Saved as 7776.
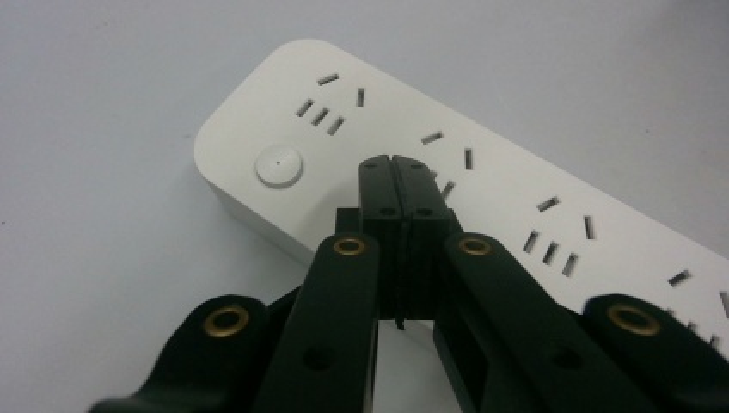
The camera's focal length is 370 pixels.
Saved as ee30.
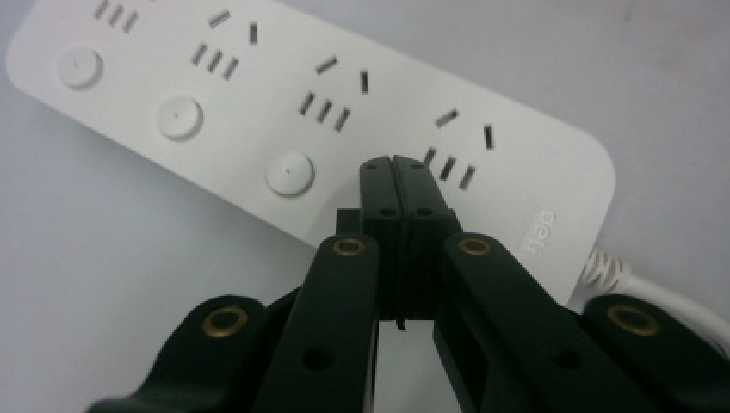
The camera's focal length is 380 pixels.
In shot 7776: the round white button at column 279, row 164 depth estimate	12 cm
